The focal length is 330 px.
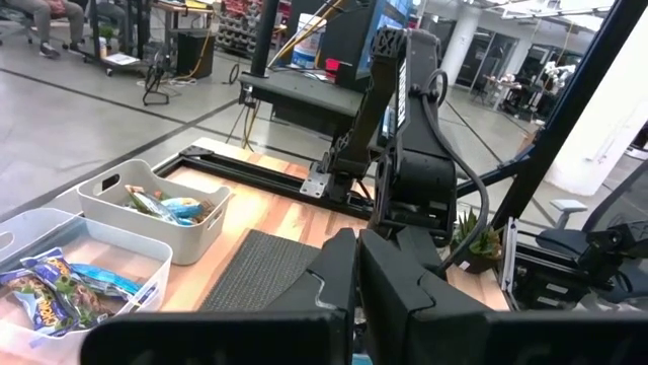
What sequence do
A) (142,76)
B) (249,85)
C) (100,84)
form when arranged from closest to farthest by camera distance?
(249,85)
(100,84)
(142,76)

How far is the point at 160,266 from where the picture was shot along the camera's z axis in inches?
19.11

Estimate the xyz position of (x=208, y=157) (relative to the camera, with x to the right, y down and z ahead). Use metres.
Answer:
(-0.286, -0.067, 0.787)

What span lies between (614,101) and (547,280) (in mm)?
3728

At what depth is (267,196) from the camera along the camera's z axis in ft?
2.38

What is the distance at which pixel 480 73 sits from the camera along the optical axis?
452.1 centimetres

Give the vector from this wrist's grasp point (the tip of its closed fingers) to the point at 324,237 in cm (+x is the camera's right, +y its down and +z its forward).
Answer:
(-1.5, 8.3, 53.4)

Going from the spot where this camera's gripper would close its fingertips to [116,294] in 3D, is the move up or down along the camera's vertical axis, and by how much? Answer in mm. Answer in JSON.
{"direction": "down", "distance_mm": 117}

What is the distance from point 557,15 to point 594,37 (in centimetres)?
463.7

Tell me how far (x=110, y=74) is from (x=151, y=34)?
64.3 cm

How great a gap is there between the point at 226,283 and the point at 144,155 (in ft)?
7.39

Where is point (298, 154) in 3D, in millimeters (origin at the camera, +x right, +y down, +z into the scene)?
(-266, -286, 3049)

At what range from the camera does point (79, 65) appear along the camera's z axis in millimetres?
3711

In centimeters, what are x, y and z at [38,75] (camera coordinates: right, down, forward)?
(-282.1, -107.7, 317.9)

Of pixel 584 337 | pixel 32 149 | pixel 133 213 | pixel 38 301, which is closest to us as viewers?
pixel 584 337

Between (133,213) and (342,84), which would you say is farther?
(342,84)

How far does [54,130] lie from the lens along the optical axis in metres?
2.38

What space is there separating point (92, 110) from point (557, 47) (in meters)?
5.30

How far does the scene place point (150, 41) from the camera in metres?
3.67

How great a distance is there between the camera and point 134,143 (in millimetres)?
2485

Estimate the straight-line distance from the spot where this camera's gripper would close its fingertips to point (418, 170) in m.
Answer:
0.22

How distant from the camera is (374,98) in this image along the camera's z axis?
0.54m

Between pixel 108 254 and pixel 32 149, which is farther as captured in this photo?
pixel 32 149

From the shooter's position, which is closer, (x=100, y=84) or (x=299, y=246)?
(x=299, y=246)

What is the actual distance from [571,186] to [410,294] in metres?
4.56

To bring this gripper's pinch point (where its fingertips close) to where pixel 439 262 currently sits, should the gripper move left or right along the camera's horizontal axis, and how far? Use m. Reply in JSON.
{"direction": "right", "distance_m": 0.084}

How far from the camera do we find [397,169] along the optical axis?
1.020 feet
